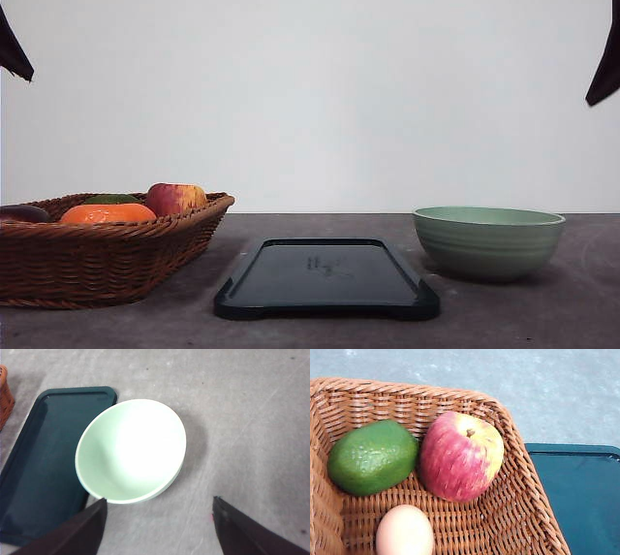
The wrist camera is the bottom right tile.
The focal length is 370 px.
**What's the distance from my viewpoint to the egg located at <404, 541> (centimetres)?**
The egg located at <404, 541> is at a depth of 27 cm.

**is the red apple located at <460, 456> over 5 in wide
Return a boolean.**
False

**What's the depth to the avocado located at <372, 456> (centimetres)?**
Seen from the camera, the avocado located at <372, 456> lies at a depth of 29 cm.

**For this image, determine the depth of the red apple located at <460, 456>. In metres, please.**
The distance from the camera to the red apple located at <460, 456> is 0.29 m.

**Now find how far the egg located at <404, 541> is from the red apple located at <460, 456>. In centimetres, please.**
Measured in 3D, the distance from the red apple located at <460, 456> to the egg located at <404, 541> is 8 cm.

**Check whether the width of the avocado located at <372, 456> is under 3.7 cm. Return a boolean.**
False

